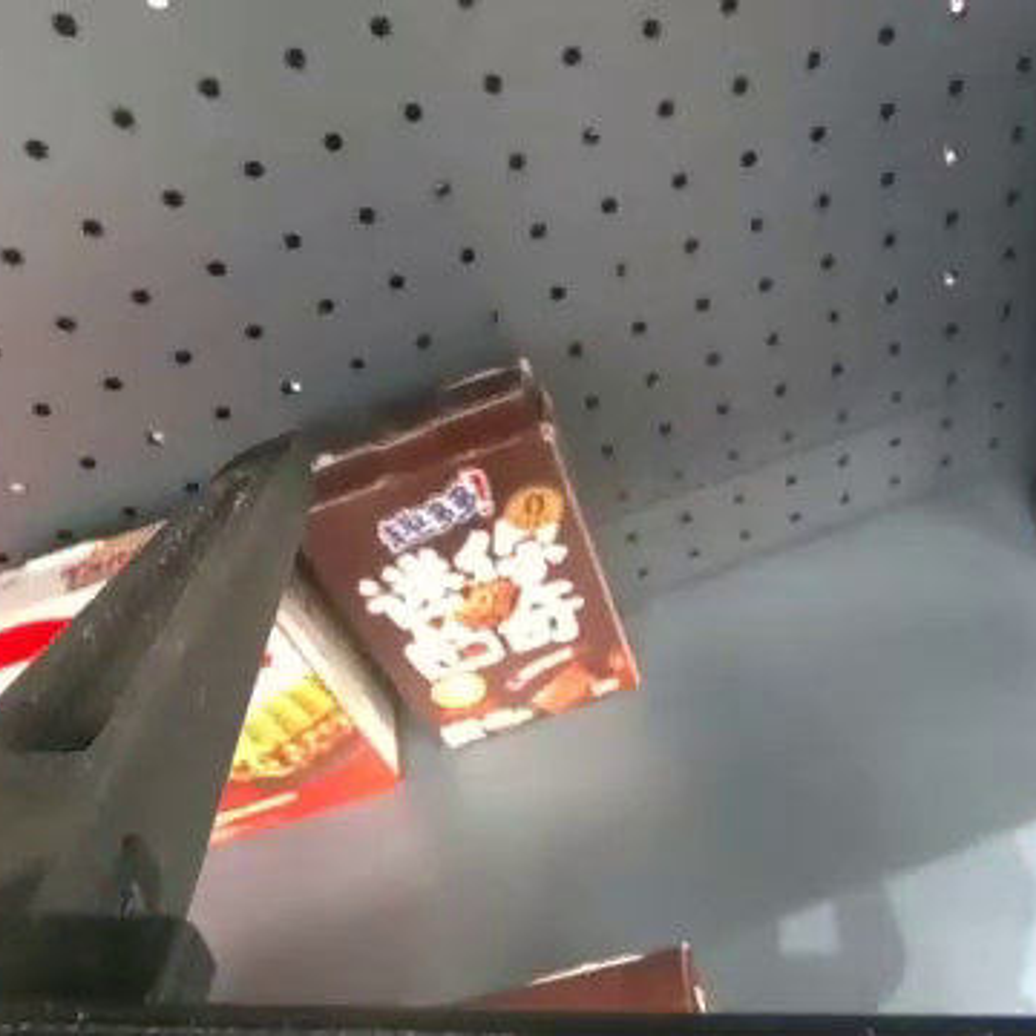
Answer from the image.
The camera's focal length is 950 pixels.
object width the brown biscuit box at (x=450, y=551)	3.6 inches
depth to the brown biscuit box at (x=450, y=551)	13.0 inches
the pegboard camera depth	10.9 inches
